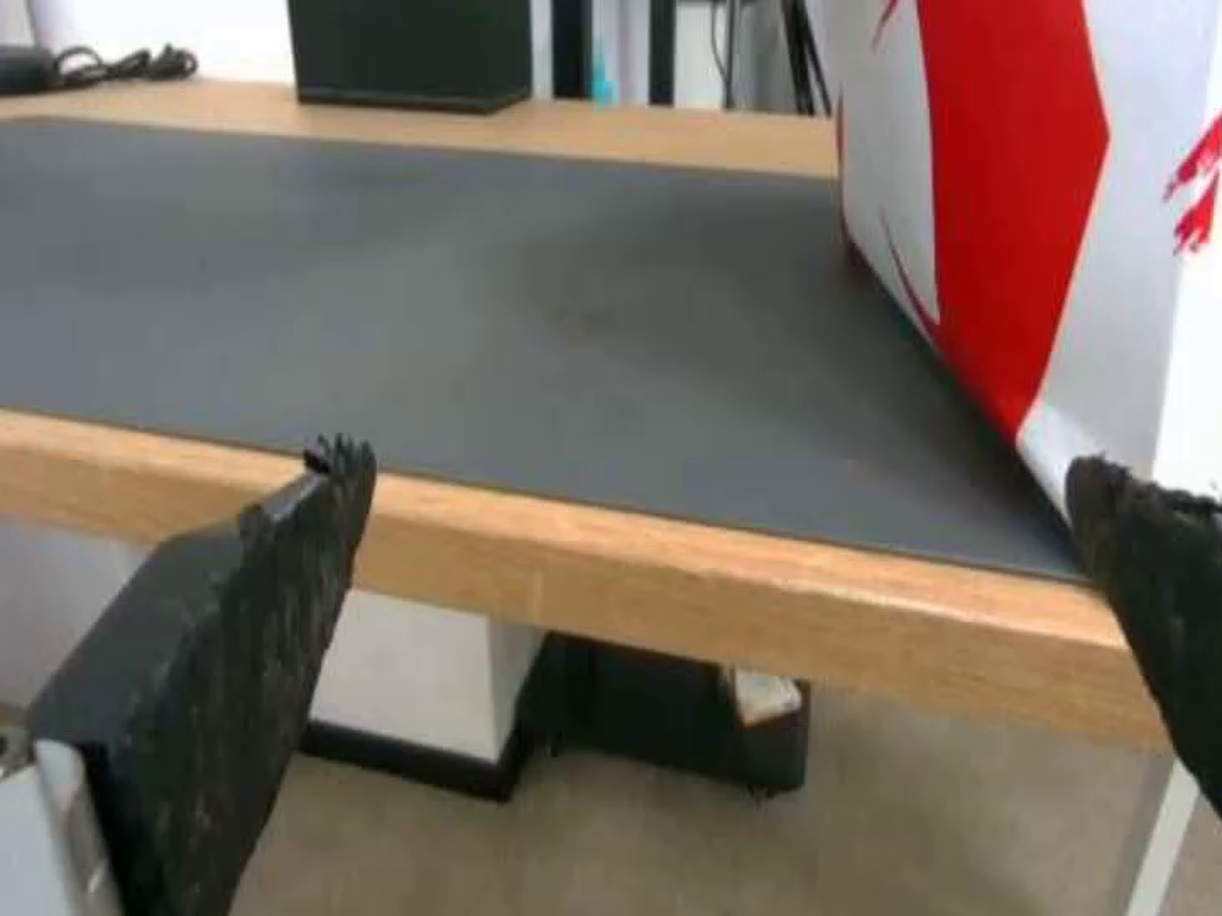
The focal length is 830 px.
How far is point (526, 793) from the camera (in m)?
1.29
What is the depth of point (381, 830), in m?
1.23
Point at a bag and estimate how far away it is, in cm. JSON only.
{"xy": [1145, 107], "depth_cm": 17.1}
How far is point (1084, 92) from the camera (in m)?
0.18
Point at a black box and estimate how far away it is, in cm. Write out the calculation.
Pixel: (384, 36)
Edge pixels: (292, 36), (530, 40)
Apparent span = sqrt((530 - 292)^2 + (40 - 36)^2) = 238 px
Real span: about 22.3 cm
Distance from the camera = focal length * real span / apparent span = 830 * 22.3 / 238 = 77.8 cm
